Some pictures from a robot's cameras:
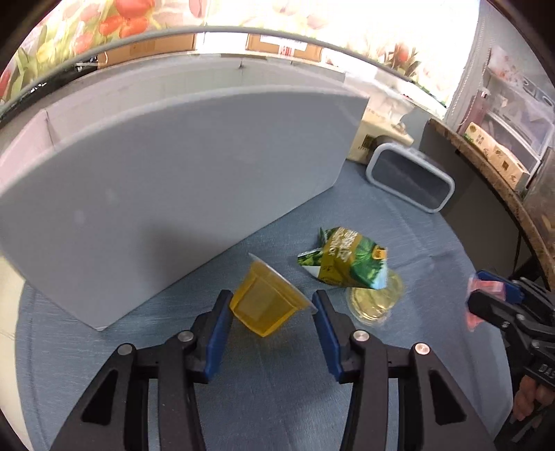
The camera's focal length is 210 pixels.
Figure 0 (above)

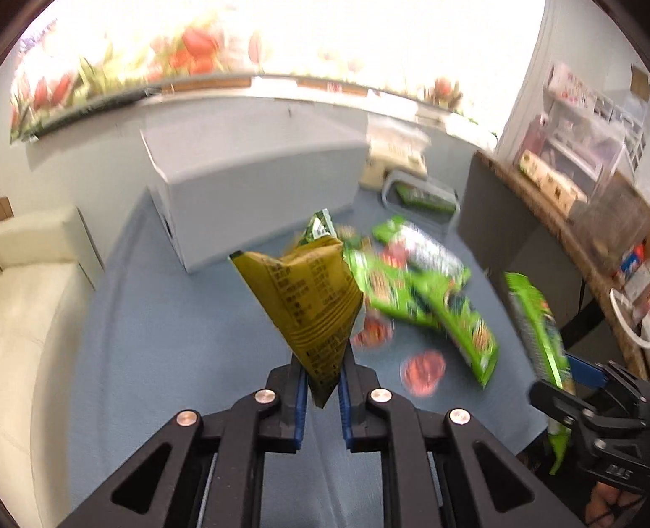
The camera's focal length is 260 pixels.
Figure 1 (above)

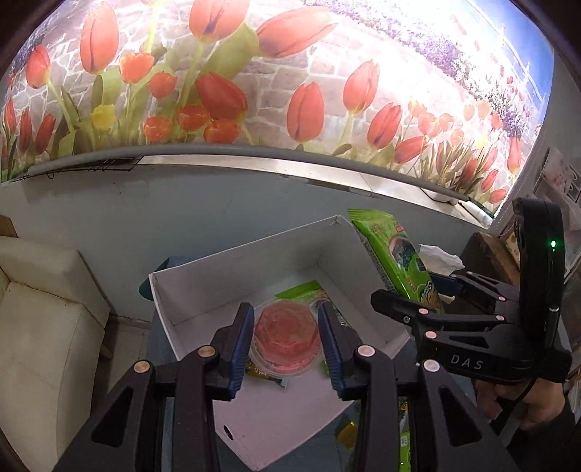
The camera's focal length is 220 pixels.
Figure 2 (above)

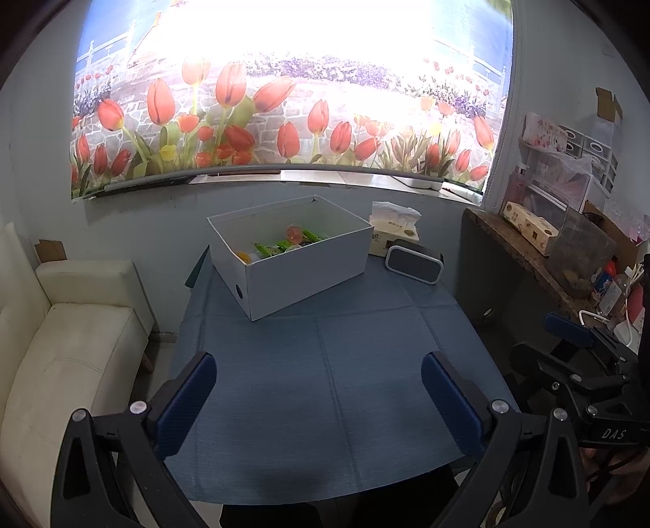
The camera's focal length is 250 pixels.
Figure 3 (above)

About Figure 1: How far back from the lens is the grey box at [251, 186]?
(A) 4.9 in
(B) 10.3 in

B

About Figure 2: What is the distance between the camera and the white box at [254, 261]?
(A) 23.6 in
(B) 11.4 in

B

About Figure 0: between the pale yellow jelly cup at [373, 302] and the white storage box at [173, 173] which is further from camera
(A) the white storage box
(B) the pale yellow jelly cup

B

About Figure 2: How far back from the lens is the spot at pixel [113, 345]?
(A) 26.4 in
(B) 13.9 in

A

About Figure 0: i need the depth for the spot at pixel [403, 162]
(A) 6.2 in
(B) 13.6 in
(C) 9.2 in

C

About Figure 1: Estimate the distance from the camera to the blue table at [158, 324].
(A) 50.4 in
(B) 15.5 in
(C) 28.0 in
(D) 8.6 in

D

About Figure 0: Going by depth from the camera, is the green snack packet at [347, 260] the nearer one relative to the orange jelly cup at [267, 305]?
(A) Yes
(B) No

B

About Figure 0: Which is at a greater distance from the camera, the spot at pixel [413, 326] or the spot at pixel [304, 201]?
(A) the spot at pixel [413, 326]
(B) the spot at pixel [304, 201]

B

